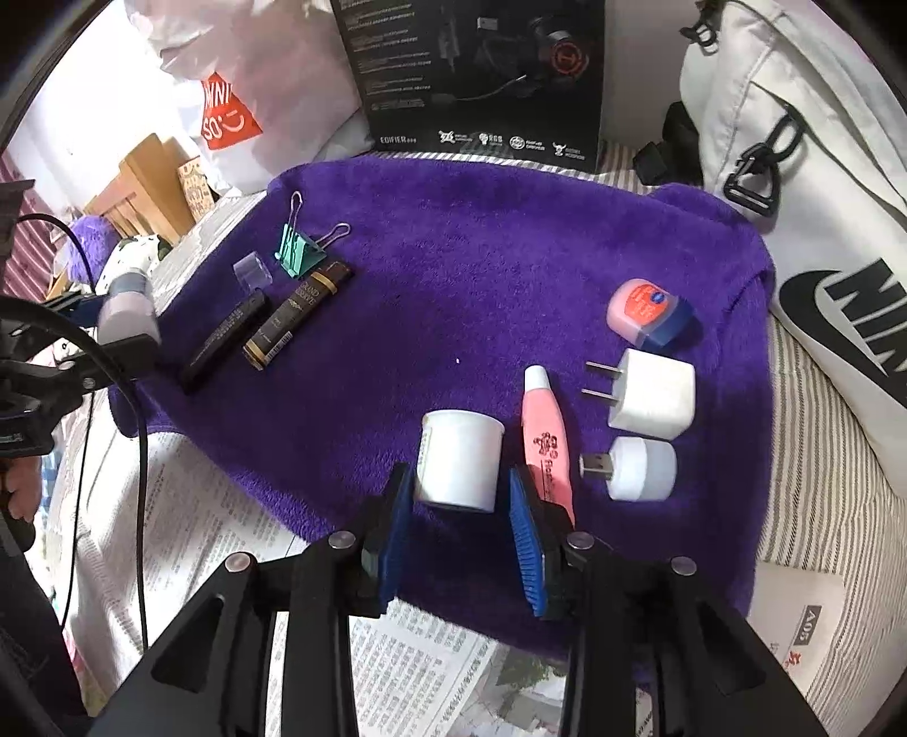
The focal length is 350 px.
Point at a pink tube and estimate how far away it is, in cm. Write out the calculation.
Pixel: (545, 431)
Endpoints: (523, 450), (567, 443)
Span in the image = √((567 - 523)² + (450 - 443)²) = 45 px
Actual span ≈ 1.7 cm
Depth = focal length · actual span / span in the image = 350 · 1.7 / 45 = 13.2 cm
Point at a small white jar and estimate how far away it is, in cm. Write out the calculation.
Pixel: (461, 454)
Endpoints: (453, 509), (465, 410)
Span in the image = √((465 - 453)² + (509 - 410)²) = 100 px
Actual span ≈ 3.2 cm
Depth = focal length · actual span / span in the image = 350 · 3.2 / 100 = 11.2 cm
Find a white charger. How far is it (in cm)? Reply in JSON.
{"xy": [652, 400], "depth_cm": 11.0}
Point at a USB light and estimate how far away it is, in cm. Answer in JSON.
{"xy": [641, 468], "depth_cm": 10.3}
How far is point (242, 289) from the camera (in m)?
0.204
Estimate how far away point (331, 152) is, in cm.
27.0
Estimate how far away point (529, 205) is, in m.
0.181
